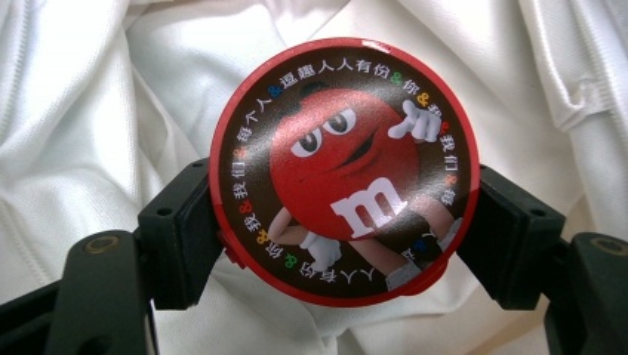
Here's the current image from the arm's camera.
Query: At what distance from the camera does the round red candy tin near 344,170 appear? Roughly is fine.
Result: The range from the camera to the round red candy tin near 344,170 is 3 inches.
Query: Seen from the camera, which is farther off, pixel 77,225 or pixel 243,154?
Result: Checking pixel 77,225 against pixel 243,154, the farther from the camera turns out to be pixel 77,225.
Query: For this image, determine the depth of pixel 345,227. Roughly is fine.
Result: The scene depth at pixel 345,227 is 3 inches.
Query: Pixel 33,173 is how far from the camera? Roughly is fine.
Result: The estimated depth of pixel 33,173 from the camera is 4 inches.
Query: What's the range from the camera to pixel 17,55? Roughly is fine.
Result: Measured from the camera, pixel 17,55 is 4 inches away.
Query: Is pixel 541,159 at a shallower depth than pixel 362,124?
Result: No.
Query: Determine the distance from pixel 345,227 to pixel 17,55. Roughly is fine.
Result: The distance separating pixel 345,227 and pixel 17,55 is roughly 5 inches.
